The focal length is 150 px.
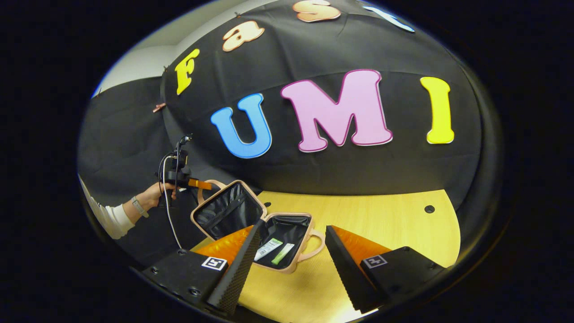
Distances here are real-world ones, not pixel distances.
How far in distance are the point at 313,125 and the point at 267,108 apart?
0.675 feet

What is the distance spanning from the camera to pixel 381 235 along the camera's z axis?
393 millimetres

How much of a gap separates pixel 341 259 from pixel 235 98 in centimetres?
69.9

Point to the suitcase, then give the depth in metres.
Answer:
(285,246), 0.472 metres

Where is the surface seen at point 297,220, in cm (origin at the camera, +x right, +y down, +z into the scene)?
(4.0, 26.9, 57.3)

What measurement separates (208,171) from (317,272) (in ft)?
2.838

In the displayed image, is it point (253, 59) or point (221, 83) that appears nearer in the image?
point (253, 59)

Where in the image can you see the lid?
(227, 211)

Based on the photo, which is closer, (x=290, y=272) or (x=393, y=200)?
(x=290, y=272)

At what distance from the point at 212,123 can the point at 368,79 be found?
75.2cm

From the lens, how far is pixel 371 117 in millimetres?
408

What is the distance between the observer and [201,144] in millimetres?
779

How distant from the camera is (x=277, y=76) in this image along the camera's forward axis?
453 mm

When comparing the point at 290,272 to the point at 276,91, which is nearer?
the point at 290,272

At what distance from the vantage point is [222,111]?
0.605 metres

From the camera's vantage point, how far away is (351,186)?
2.052 feet

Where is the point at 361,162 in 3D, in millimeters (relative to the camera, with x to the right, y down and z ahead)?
(296, -16, 525)

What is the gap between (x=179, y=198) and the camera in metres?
0.695

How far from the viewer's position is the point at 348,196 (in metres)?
0.681
